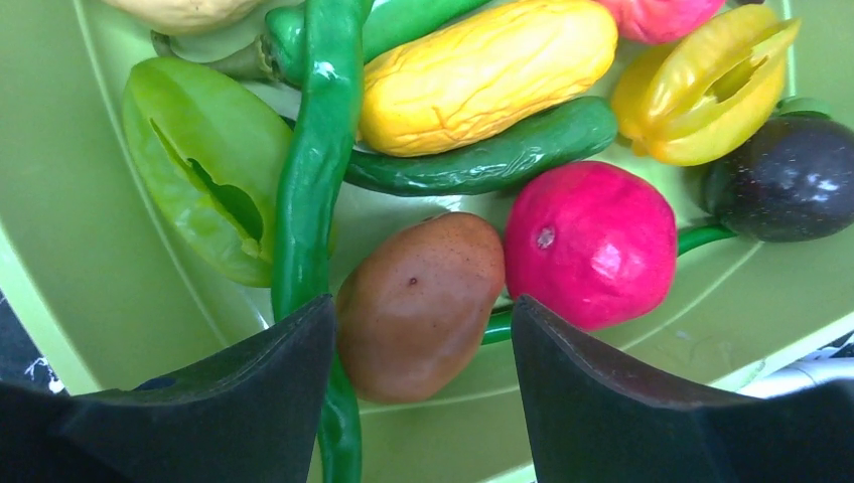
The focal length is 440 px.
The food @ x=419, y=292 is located 1.0 centimeters from the end effector's fingertips.
